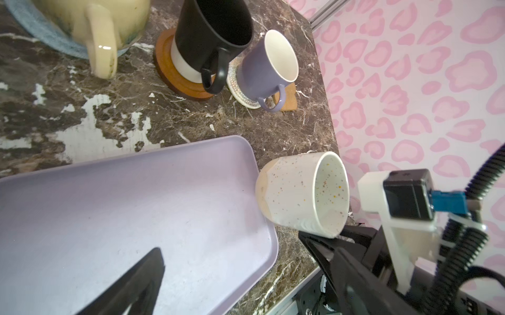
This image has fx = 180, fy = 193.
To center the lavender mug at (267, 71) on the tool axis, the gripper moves 4 cm right and 8 cm up.
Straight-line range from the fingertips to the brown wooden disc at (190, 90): 25 cm.
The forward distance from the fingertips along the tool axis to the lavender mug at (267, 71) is 25 cm.
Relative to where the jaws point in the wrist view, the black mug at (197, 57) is 9 cm up.
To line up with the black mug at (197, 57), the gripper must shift left.
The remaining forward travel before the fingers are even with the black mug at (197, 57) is 20 cm.
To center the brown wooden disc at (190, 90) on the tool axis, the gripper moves 8 cm left and 5 cm up.
